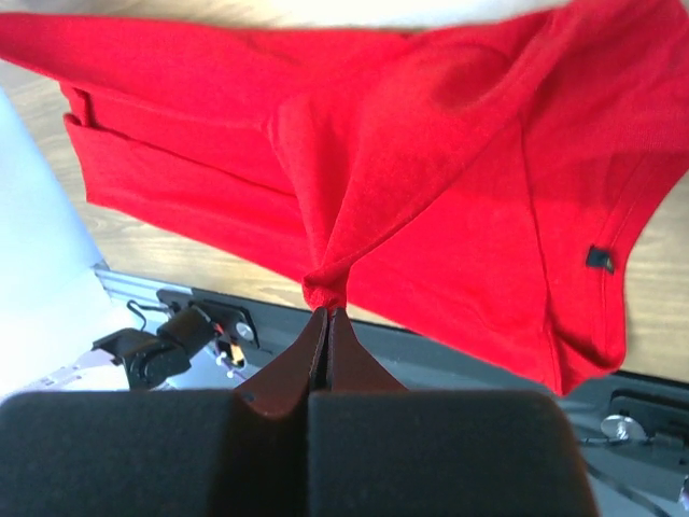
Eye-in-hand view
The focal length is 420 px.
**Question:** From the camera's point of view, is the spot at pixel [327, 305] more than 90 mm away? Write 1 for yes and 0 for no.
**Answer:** 1

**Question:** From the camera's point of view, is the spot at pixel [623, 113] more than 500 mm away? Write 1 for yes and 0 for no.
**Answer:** 0

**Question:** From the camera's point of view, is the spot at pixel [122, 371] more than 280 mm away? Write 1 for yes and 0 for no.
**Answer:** 1

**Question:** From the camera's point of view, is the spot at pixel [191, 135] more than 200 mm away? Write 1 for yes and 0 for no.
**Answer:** 1

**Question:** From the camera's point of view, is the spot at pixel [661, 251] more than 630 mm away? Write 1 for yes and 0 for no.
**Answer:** 0

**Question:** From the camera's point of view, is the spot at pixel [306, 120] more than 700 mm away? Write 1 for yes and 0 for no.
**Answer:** 0

